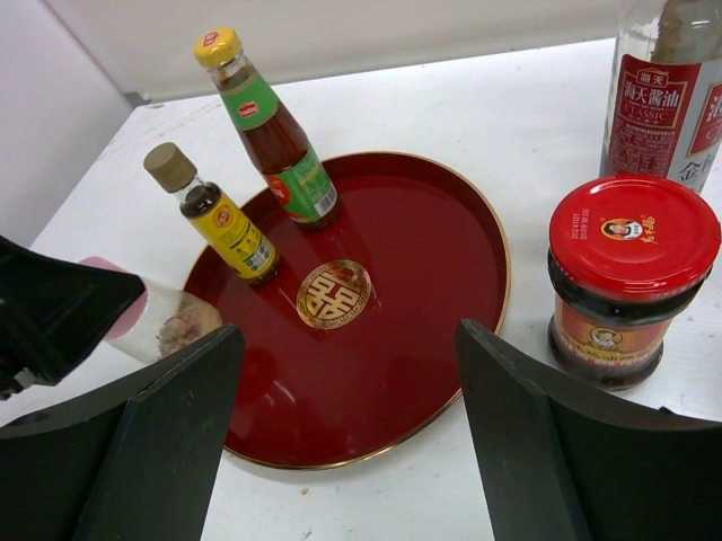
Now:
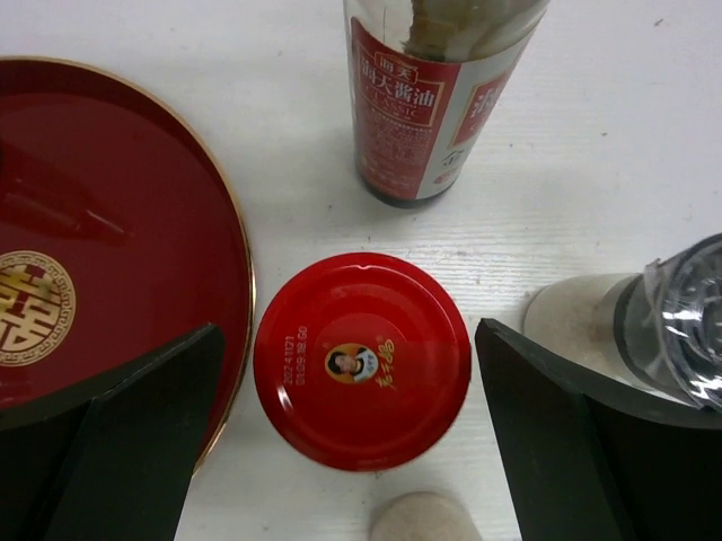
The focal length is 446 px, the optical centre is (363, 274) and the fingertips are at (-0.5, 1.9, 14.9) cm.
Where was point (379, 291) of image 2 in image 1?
[642, 192]
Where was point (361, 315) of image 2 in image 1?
[628, 203]
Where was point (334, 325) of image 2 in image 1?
[608, 208]
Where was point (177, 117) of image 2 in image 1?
[467, 181]
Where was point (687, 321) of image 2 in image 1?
out of view
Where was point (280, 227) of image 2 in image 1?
[527, 254]
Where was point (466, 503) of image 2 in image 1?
out of view
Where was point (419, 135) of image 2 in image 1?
[663, 140]
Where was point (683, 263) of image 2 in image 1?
out of view
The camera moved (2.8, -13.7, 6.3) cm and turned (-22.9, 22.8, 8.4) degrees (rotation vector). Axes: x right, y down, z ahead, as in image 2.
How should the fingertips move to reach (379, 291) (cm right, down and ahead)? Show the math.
In image 1: (642, 192)
Lens distortion: small
Corrected for the turn = (642, 192) rotated by (22.9, -22.8, -8.4) degrees = (433, -20)
Shift in y = -20 - 291 = -311 px
Pixels from centre = -20 - 274 = -294 px
Depth = (focal length * move down - pixels from centre * move ahead) / shift = (446 * (-13.7) - (-294) * 6.3) / (-311) = (-6110.2 - (-1852.2)) / (-311) = -4258 / (-311) = 13.7 cm
Right of the camera = (x - centre x) * depth / focal length = (379 - 363) * 13.7 / 446 = 0.5 cm
Down from the camera = (y - centre y) * depth / focal length = (291 - 274) * 13.7 / 446 = 0.5 cm
Offset = (right, down, depth) - fingertips = (0.5, 0.5, 13.7) - (-0.5, 1.9, 14.9) = (1.0, -1.4, -1.2) cm
Between the fingers? no
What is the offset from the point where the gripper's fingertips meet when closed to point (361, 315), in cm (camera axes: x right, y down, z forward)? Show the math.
In image 1: (628, 203)
Lens distortion: small
Corrected for the turn = (628, 203) rotated by (22.9, -22.8, -8.4) degrees = (421, -7)
Shift in y = -7 - 315 = -322 px
Pixels from centre = -7 - 274 = -281 px
Depth = (focal length * move down - pixels from centre * move ahead) / shift = (446 * (-13.7) - (-281) * 6.3) / (-322) = (-6110.2 - (-1770.3)) / (-322) = -4339.9 / (-322) = 13.5 cm
Right of the camera = (x - centre x) * depth / focal length = (361 - 363) * 13.5 / 446 = -0.1 cm
Down from the camera = (y - centre y) * depth / focal length = (315 - 274) * 13.5 / 446 = 1.2 cm
Offset = (right, down, depth) - fingertips = (-0.1, 1.2, 13.5) - (-0.5, 1.9, 14.9) = (0.4, -0.7, -1.4) cm
Between the fingers? maybe
